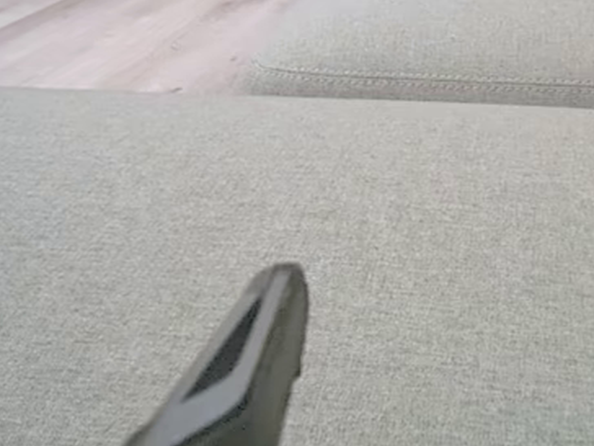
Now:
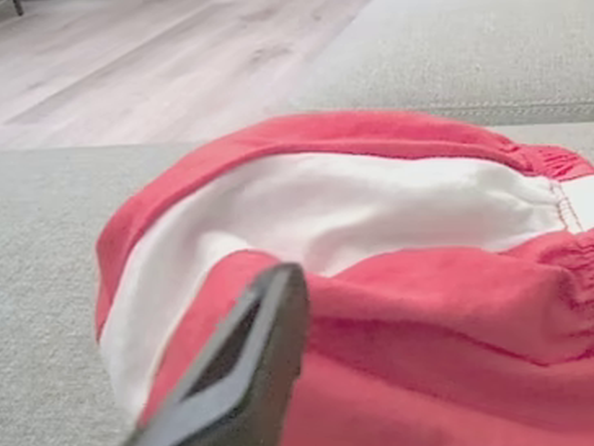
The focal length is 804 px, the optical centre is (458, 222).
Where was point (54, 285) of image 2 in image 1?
out of view
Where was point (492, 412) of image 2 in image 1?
moved
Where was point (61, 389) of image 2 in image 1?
out of view
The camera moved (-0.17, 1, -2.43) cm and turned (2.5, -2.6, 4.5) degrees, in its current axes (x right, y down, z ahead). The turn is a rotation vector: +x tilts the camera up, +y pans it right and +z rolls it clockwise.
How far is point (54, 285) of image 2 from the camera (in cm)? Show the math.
In image 1: out of view, so can't triangulate
Depth ≈ 34.1 cm
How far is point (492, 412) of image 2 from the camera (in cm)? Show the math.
In image 1: it moved, so can't triangulate
Depth ≈ 18.6 cm
